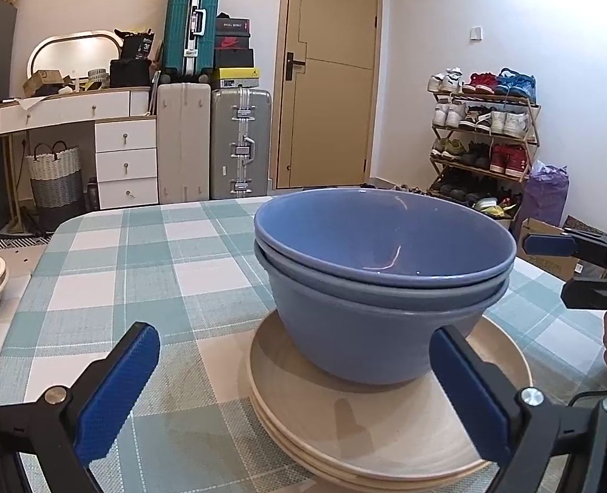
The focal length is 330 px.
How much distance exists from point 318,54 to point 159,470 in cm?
344.2

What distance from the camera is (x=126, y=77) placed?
1.795m

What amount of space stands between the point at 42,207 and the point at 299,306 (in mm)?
2421

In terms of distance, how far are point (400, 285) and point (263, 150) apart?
2.324m

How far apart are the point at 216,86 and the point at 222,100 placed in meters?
0.192

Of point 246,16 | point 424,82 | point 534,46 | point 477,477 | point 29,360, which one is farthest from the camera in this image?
point 424,82

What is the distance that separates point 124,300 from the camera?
36.7 cm

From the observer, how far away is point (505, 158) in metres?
1.918

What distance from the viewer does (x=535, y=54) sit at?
5.558 feet

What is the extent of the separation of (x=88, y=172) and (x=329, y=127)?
2358mm

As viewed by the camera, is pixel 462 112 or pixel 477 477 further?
pixel 462 112

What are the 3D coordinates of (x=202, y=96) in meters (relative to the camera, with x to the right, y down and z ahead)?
(-0.692, -1.035, 2.015)

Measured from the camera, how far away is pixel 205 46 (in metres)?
1.959

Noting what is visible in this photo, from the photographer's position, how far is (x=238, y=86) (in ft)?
7.216

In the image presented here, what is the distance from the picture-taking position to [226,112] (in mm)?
2116

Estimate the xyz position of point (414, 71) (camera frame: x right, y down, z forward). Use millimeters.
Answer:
(1164, -1788, 2893)

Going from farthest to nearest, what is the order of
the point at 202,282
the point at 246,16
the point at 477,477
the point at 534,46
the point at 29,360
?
the point at 246,16, the point at 534,46, the point at 202,282, the point at 29,360, the point at 477,477

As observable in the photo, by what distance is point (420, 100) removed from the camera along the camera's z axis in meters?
2.894

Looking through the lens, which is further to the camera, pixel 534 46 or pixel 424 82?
pixel 424 82

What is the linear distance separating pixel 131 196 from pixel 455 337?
2369 millimetres

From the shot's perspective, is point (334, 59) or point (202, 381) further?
point (334, 59)

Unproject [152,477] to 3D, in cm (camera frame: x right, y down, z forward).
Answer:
(-10.5, 16.6, 17.1)

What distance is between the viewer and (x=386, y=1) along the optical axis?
2957mm
